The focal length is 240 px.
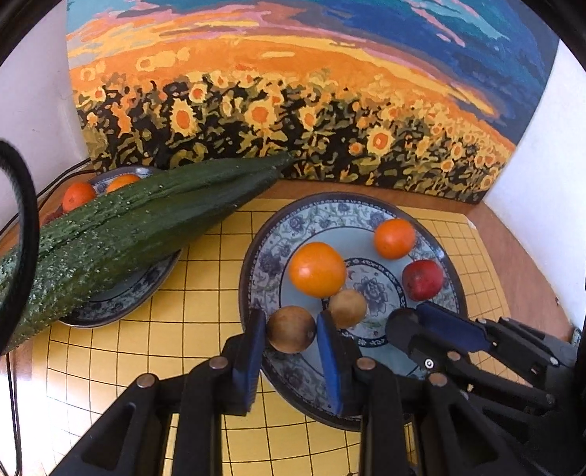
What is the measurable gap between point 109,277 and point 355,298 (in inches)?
5.61

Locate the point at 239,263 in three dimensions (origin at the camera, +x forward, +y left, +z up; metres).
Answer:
(0.165, 0.038, -0.018)

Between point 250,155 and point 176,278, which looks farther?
point 250,155

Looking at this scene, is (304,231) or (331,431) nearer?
(331,431)

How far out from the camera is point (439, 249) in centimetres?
18.3

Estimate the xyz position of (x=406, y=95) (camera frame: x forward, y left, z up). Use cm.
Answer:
(16.6, -9.8, 12.6)

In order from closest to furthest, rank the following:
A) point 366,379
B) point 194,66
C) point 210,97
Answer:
1. point 366,379
2. point 194,66
3. point 210,97

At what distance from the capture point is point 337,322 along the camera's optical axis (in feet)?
0.441

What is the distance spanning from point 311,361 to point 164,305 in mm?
100

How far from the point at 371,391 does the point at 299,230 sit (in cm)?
13.0

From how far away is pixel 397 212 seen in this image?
19.8 centimetres

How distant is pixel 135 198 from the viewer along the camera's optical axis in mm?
124

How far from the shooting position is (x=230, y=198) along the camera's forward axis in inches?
5.68

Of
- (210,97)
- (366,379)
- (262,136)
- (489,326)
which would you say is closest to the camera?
(366,379)

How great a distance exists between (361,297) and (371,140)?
145 mm

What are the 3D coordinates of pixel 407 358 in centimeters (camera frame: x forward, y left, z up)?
(13.8, -8.0, -8.2)

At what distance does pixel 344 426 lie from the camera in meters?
0.097

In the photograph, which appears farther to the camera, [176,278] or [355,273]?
[355,273]

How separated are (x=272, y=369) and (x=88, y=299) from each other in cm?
11.4

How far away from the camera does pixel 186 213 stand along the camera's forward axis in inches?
5.04

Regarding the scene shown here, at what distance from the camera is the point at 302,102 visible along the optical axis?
170mm

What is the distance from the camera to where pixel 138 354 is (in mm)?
115

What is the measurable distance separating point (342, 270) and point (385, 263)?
0.193 feet
